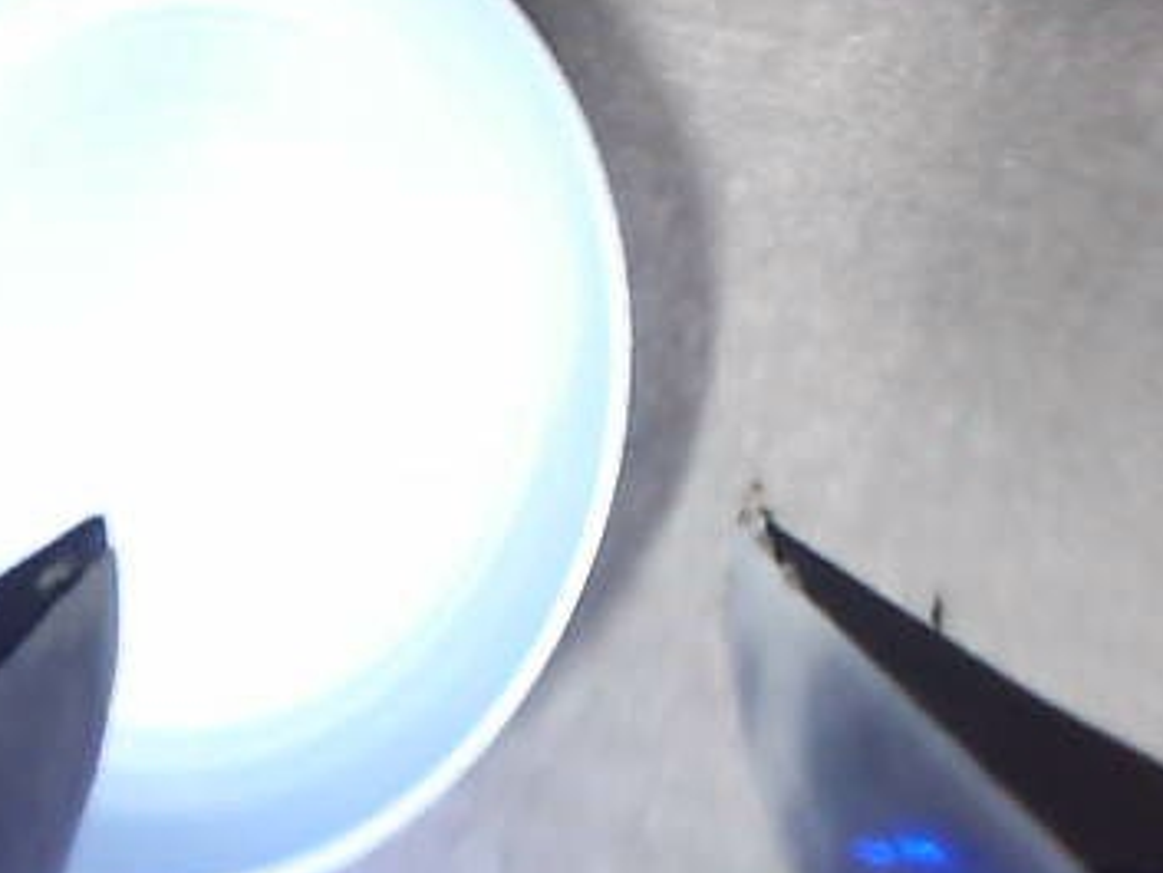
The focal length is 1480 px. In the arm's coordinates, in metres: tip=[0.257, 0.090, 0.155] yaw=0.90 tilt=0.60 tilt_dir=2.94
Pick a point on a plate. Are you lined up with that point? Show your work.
Plate: pixel (159, 192)
Going straight down, the gripper lands at: (651, 535)
Error right in the picture ~ -0.100 m
Error up in the picture ~ 0.068 m
Picture right, in the arm's axes = (cos(yaw), sin(yaw)) = (cos(0.90), sin(0.90)) = (0.622, 0.783)
Picture up, in the arm's axes = (-sin(yaw), cos(yaw)) = (-0.783, 0.622)
Move = error right * picture right + error up * picture up = -0.100 * (0.622, 0.783) + 0.068 * (-0.783, 0.622) = (-0.115, -0.036) m
Target = tip + move = (0.257, 0.090) + (-0.115, -0.036) = (0.142, 0.054) m
Length of the move = sqrt((-0.115)**2 + (-0.036)**2) = 0.121 m
Lined up (within 0.02 m)? 0.121 >= 0.02, so no
